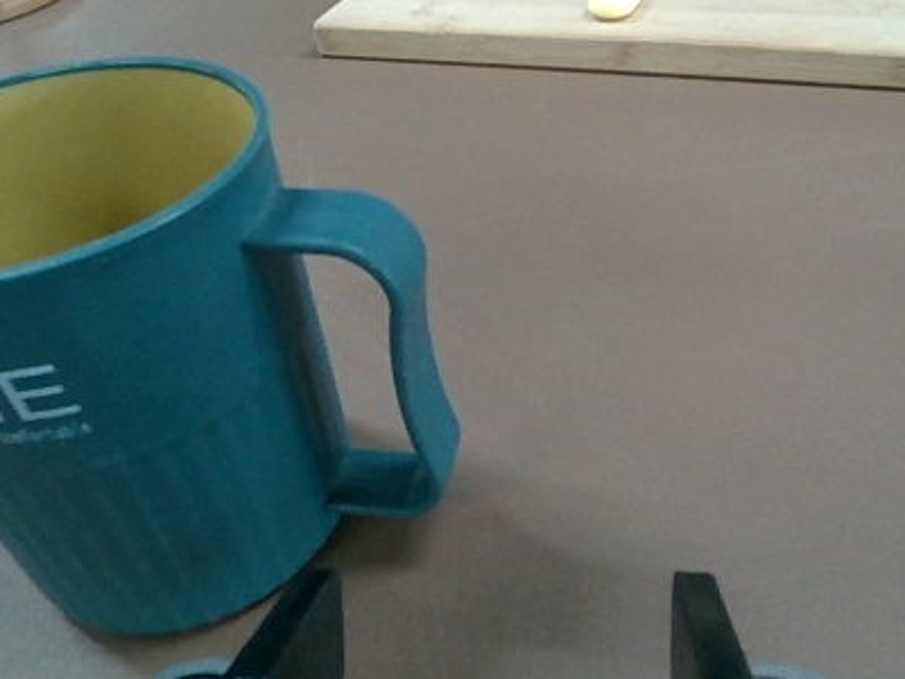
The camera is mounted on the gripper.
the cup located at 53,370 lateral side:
Left
